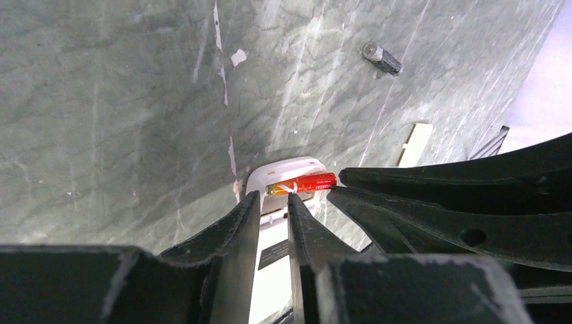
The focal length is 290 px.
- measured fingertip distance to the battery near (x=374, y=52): 10.6 centimetres
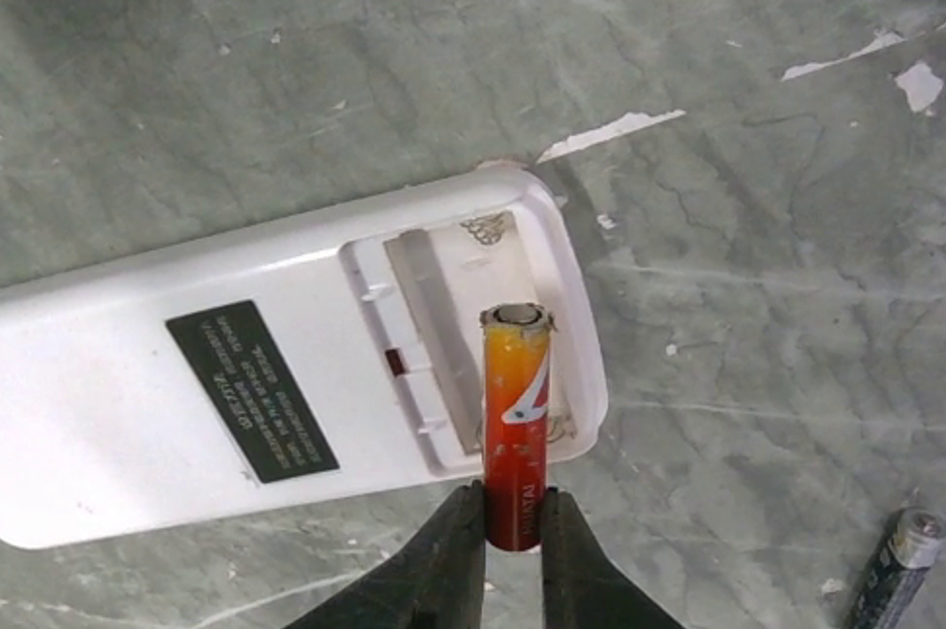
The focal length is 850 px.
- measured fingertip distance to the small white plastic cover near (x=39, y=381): 8.8 centimetres
